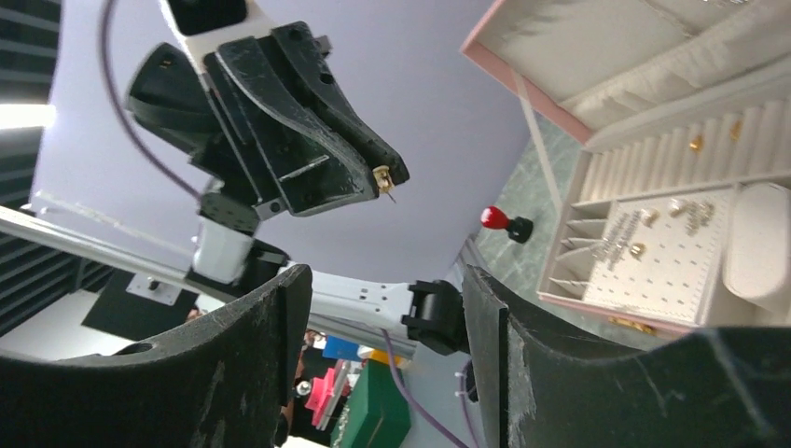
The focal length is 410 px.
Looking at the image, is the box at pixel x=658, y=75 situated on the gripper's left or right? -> right
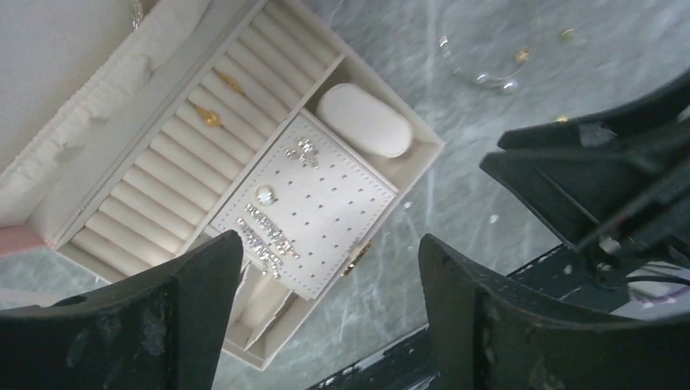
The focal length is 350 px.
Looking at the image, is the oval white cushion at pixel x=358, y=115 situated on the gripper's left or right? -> right
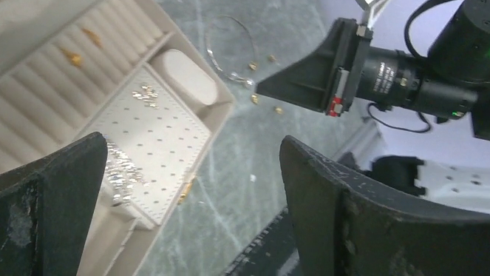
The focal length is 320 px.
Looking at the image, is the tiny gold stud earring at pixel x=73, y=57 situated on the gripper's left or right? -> left
